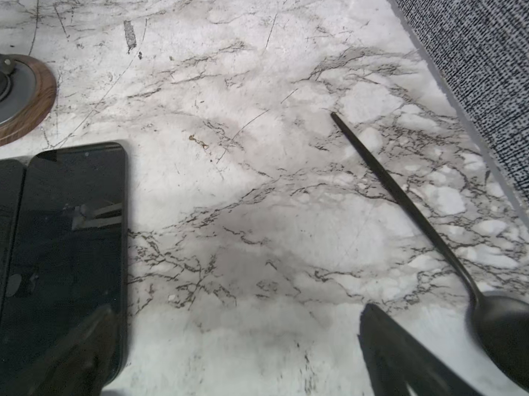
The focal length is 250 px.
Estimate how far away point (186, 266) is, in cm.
16.6
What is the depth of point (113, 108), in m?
0.22
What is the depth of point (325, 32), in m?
0.26
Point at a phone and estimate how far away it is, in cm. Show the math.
Position in the image: (69, 263)
Edges: (9, 266), (126, 267)
Size in the image = sqrt((126 - 9)**2 + (267 - 266)**2) = 117 px
True size ~ 7.4 cm
Distance from the camera = focal length * true size / size in the image = 250 * 7.4 / 117 = 15.8 cm
